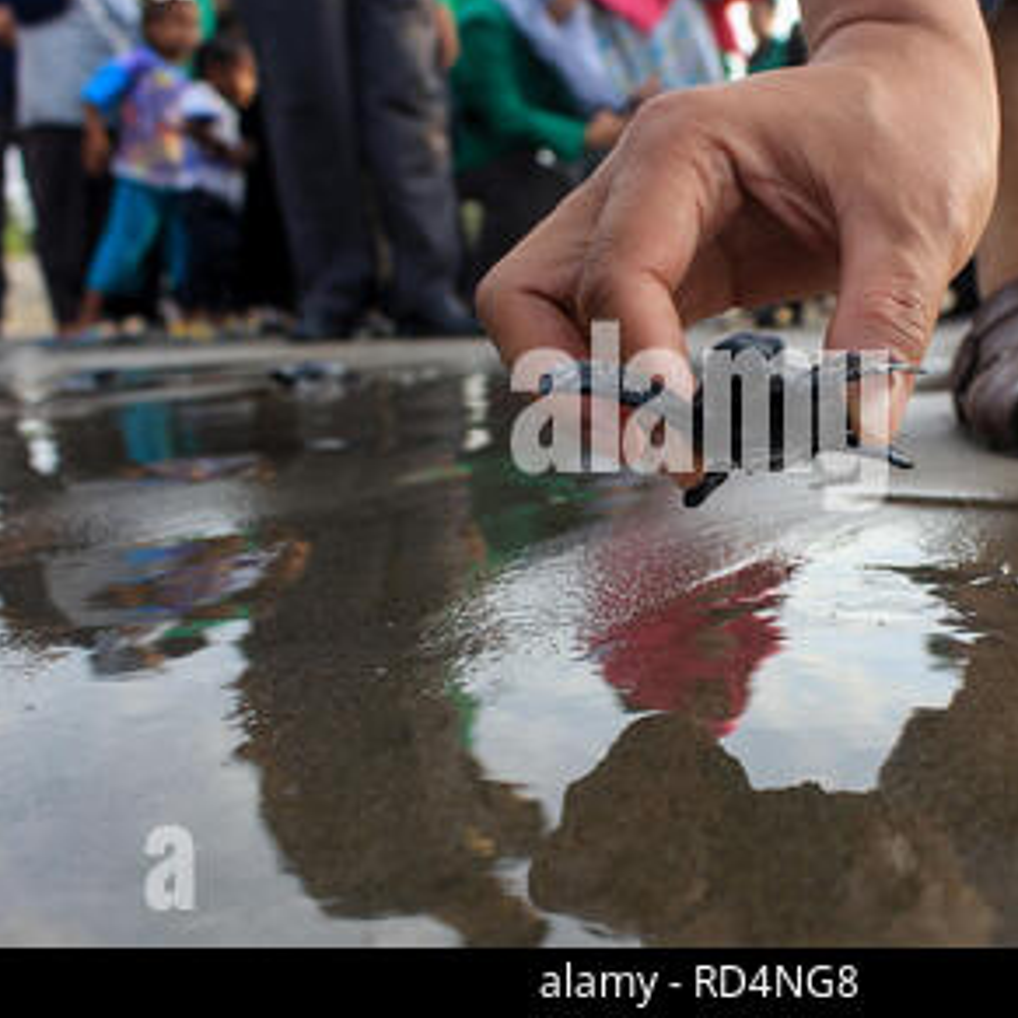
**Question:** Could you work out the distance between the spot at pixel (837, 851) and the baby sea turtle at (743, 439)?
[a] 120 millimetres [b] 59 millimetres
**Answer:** [a] 120 millimetres

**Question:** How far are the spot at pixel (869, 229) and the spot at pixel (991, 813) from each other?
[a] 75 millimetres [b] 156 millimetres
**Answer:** [b] 156 millimetres

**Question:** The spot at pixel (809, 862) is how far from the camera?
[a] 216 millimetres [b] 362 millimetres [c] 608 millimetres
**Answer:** [b] 362 millimetres

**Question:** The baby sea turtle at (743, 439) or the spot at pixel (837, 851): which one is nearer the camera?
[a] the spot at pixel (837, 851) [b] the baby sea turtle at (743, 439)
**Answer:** [a] the spot at pixel (837, 851)

